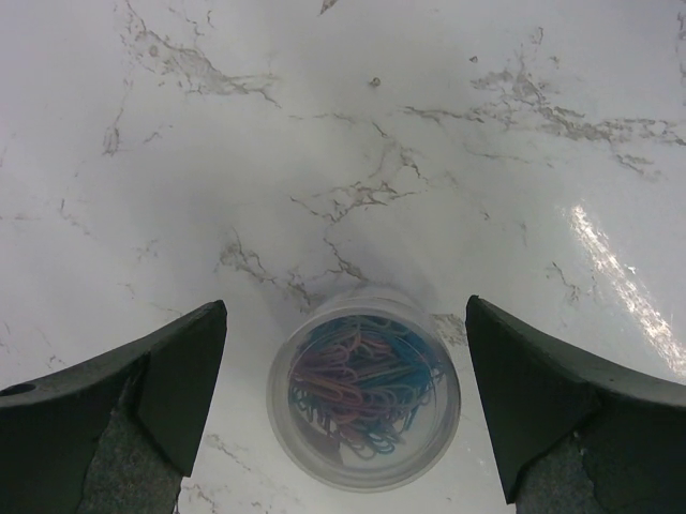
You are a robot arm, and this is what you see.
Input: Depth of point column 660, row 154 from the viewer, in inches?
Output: 6.3 in.
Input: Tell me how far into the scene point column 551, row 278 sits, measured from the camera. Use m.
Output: 0.169 m.
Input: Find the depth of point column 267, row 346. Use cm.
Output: 18.3 cm.
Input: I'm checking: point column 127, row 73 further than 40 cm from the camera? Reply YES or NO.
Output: NO.
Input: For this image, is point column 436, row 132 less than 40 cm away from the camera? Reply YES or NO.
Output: YES.
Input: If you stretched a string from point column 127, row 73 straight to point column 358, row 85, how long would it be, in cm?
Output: 10.1 cm.
